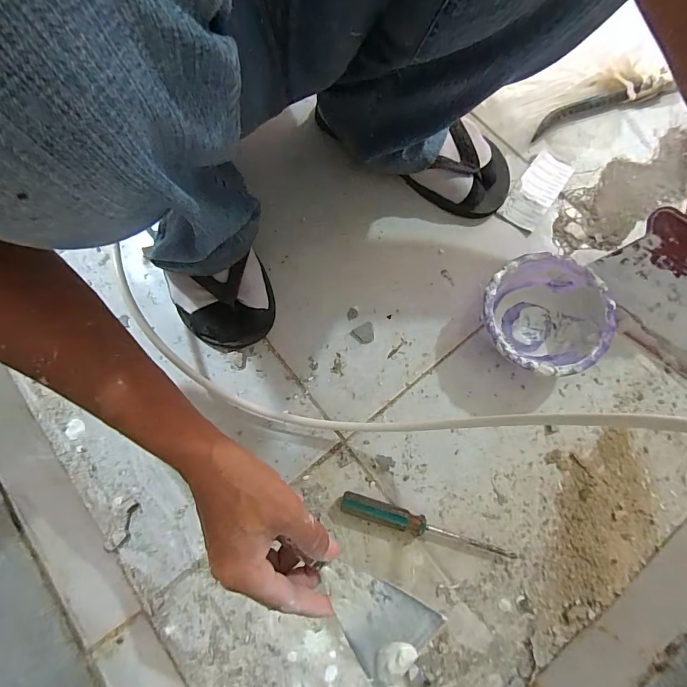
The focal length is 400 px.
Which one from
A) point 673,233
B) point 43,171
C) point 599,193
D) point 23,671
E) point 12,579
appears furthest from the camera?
point 599,193

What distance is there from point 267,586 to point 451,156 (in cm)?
47.1

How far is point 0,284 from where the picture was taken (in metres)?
0.270

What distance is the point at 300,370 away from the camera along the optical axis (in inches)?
18.12

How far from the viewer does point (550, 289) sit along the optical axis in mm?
460

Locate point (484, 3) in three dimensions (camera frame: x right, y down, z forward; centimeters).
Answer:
(7.8, -18.7, 22.1)

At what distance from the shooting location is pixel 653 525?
410 mm

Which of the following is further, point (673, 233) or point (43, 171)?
point (673, 233)

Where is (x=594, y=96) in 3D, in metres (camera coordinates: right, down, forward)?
(0.330, -0.326, 0.530)

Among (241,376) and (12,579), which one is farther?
(241,376)

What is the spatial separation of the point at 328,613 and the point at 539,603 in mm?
231

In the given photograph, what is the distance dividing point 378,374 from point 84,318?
0.941ft

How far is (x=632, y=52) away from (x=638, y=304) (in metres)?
0.325

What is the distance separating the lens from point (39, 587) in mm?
315

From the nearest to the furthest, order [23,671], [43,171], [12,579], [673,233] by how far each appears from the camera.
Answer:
[43,171] < [23,671] < [12,579] < [673,233]

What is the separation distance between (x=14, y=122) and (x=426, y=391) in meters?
0.407

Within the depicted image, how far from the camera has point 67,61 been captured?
95 millimetres

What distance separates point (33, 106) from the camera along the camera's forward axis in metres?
0.096

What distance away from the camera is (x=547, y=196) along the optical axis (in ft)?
1.656

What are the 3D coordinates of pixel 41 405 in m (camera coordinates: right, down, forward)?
(-0.344, 0.071, 0.457)

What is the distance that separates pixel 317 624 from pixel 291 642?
0.029m

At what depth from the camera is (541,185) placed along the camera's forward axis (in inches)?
19.94
